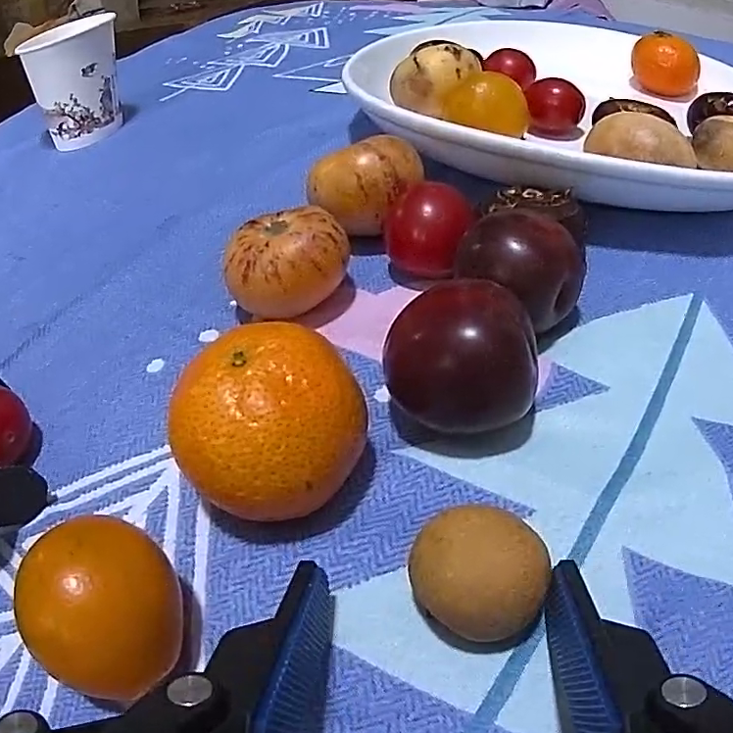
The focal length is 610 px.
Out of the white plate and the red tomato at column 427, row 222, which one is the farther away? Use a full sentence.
In this photo, of the white plate and the red tomato at column 427, row 222, the more distant one is the white plate.
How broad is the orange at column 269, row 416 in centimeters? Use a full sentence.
For the orange at column 269, row 416, the width is 4.4 centimetres.
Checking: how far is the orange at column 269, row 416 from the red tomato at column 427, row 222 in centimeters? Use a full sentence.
A straight line from the orange at column 269, row 416 to the red tomato at column 427, row 222 would be 9.7 centimetres long.
